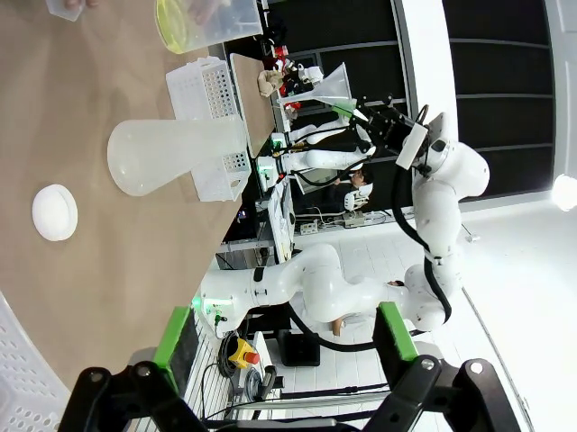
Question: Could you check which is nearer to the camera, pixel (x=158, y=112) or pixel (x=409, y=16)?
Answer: Pixel (x=158, y=112).

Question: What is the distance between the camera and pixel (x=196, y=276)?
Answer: ~580 mm.

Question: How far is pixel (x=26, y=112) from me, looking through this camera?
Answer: ~223 mm.

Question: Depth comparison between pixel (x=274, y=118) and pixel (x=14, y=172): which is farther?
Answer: Pixel (x=274, y=118).

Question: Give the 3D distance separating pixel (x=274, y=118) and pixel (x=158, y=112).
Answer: ~2404 mm.

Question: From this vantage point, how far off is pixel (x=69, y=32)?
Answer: ~273 mm.

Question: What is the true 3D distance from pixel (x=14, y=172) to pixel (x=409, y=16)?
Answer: ~4665 mm.

